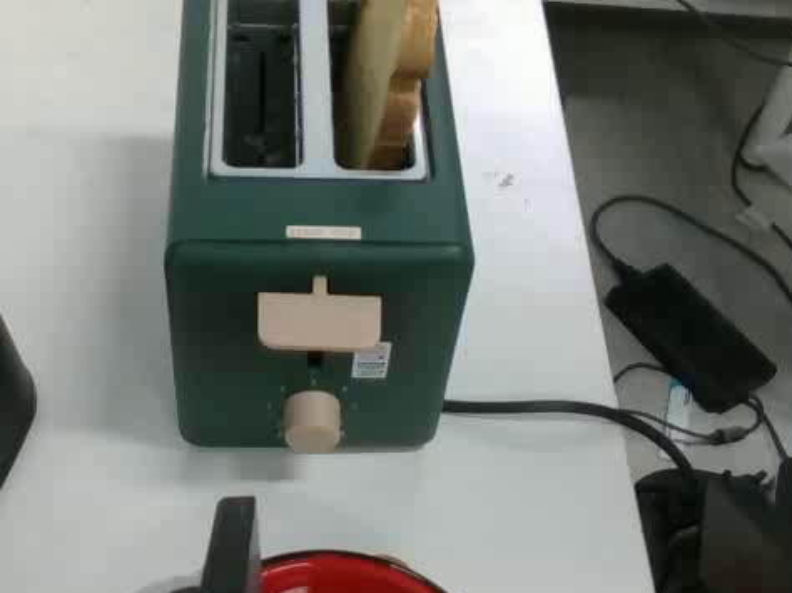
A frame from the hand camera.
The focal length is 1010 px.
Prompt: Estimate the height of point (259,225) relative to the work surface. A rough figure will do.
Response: About 16 cm.

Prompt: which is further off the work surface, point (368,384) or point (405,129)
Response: Point (405,129).

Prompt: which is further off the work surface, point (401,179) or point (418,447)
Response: Point (401,179).

